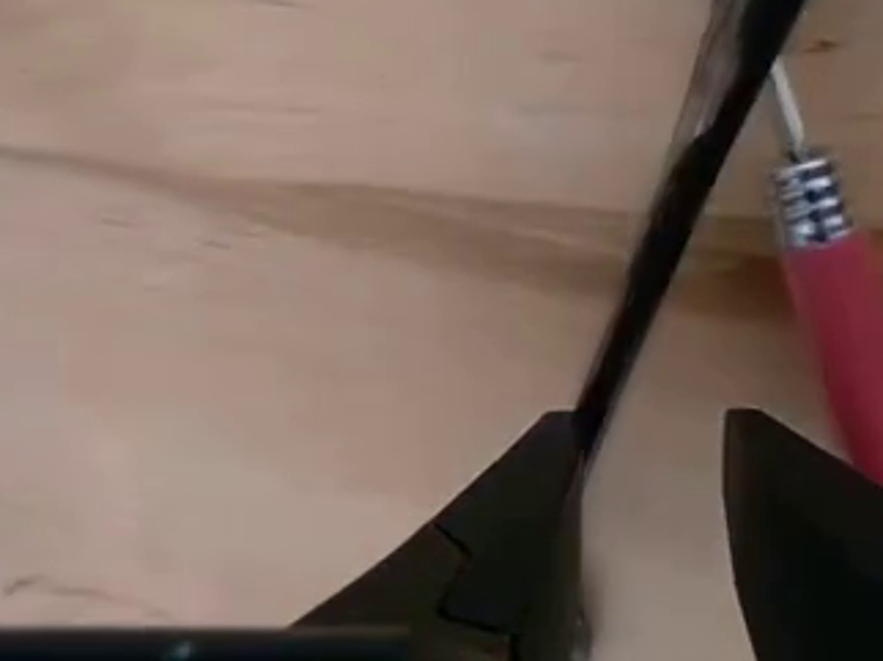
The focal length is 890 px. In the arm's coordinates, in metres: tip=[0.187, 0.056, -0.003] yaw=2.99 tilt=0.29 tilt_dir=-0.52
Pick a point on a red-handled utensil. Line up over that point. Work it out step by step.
Red-handled utensil: at (854, 352)
Spot straight below the gripper: (677, 412)
Offset right in the image ≈ 0.021 m
Offset up in the image ≈ 0.012 m
Image right, in the arm's axes = (cos(yaw), sin(yaw)) = (cos(2.99), sin(2.99)) = (-0.989, 0.151)
Image up, in the arm's axes = (-sin(yaw), cos(yaw)) = (-0.151, -0.989)
Move = offset right × image right + offset up × image up = 0.021 × (-0.989, 0.151) + 0.012 × (-0.151, -0.989) = (-0.023, -0.009) m
New position = tip + move = (0.187, 0.056) + (-0.023, -0.009) = (0.164, 0.047) m
Length of the move = √((-0.023)² + (-0.009)²) = 0.025 m
Lined up already (within 0.02 m)? 0.025 ≥ 0.02, so no
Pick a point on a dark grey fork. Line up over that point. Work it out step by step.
Dark grey fork: at (736, 15)
Spot straight below the gripper: (677, 412)
Offset right in the image ≈ 0.005 m
Offset up in the image ≈ 0.050 m
Image right, in the arm's axes = (cos(yaw), sin(yaw)) = (cos(2.99), sin(2.99)) = (-0.989, 0.151)
Image up, in the arm's axes = (-sin(yaw), cos(yaw)) = (-0.151, -0.989)
Move = offset right × image right + offset up × image up = 0.005 × (-0.989, 0.151) + 0.050 × (-0.151, -0.989) = (-0.012, -0.049) m
New position = tip + move = (0.187, 0.056) + (-0.012, -0.049) = (0.175, 0.007) m
Length of the move = √((-0.012)² + (-0.049)²) = 0.050 m
Lined up already (within 0.02 m)? 0.050 ≥ 0.02, so no
